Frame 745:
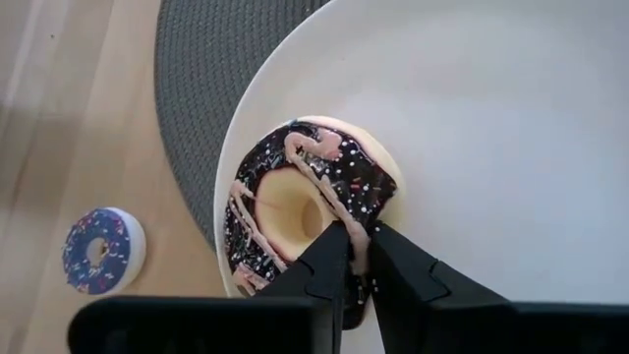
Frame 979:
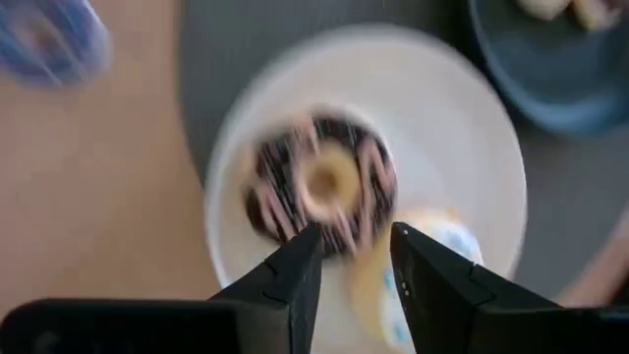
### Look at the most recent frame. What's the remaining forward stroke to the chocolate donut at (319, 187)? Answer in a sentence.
Looking down the gripper's axis, the fingertips are behind the chocolate donut at (319, 187) by 1.9 inches.

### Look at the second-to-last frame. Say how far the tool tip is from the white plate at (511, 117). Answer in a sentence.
From the end effector fingertips to the white plate at (511, 117) it is 3.2 inches.

